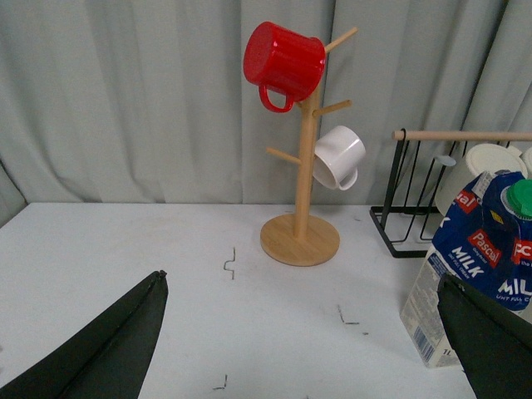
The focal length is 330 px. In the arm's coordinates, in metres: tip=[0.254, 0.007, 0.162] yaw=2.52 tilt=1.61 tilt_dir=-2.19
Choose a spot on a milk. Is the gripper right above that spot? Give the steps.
Milk: pixel (478, 266)
Spot straight below the gripper: below the picture
Gap right in the picture ~ 0.191 m
Gap up in the picture ~ 0.161 m
Picture right, in the arm's axes = (cos(yaw), sin(yaw)) = (cos(2.52), sin(2.52)) = (-0.813, 0.582)
Picture up, in the arm's axes = (-sin(yaw), cos(yaw)) = (-0.582, -0.813)
Move = gap right * picture right + gap up * picture up = 0.191 * (-0.813, 0.582) + 0.161 * (-0.582, -0.813) = (-0.249, -0.020) m
Target = tip + move = (0.254, 0.007) + (-0.249, -0.020) = (0.005, -0.013) m
Length of the move = sqrt((-0.249)**2 + (-0.020)**2) = 0.250 m
Lined up (within 0.02 m)? 0.250 >= 0.02, so no
